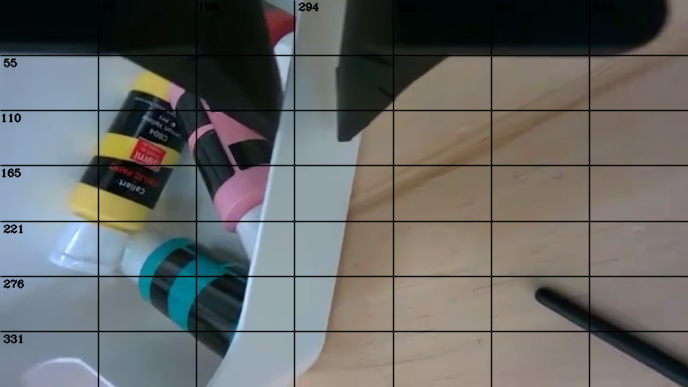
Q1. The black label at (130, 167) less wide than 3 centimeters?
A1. Yes

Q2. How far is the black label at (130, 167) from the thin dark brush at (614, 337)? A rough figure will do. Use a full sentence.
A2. Taking depth into account, the black label at (130, 167) and the thin dark brush at (614, 337) are 19 centimeters apart.

